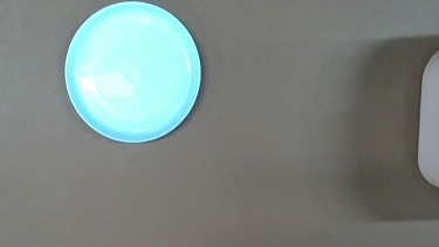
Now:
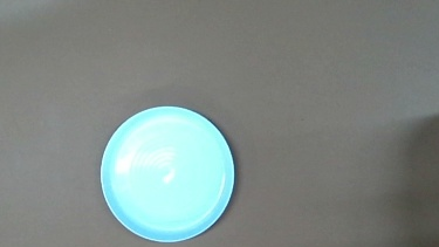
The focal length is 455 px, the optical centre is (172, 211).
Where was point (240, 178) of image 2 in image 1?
[205, 83]
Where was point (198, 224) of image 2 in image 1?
[161, 126]
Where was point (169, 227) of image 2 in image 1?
[131, 128]
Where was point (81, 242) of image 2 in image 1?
[39, 139]
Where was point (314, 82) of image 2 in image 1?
out of view
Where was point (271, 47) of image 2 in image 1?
out of view
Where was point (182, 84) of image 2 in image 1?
out of view
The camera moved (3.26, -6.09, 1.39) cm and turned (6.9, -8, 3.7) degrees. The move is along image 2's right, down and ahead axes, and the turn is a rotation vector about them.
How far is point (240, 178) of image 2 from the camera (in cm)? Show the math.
Match in image 1: (205, 83)
Lens distortion: small
With the camera's turn undone = (205, 83) rotated by (-6.9, 8, -3.7) degrees = (262, 135)
Disparity in y = 135 − 178 = -43 px
Pixels from centre = 135 − 211 = -76 px
Depth = (focal length × move down − pixels from centre × move ahead) ÷ disparity = (455 × (-6.09) − (-76) × 1.39) ÷ (-43) = (-2770.95 − (-105.64)) ÷ (-43) = -2665.31 ÷ (-43) = 62.0 cm
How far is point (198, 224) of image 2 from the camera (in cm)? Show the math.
Match in image 1: (161, 126)
Lens distortion: small
With the camera's turn undone = (161, 126) rotated by (-6.9, 8, -3.7) degrees = (221, 180)
Disparity in y = 180 − 224 = -44 px
Pixels from centre = 180 − 211 = -31 px
Depth = (focal length × move down − pixels from centre × move ahead) ÷ disparity = (455 × (-6.09) − (-31) × 1.39) ÷ (-44) = (-2770.95 − (-43.09)) ÷ (-44) = -2727.86 ÷ (-44) = 62.0 cm
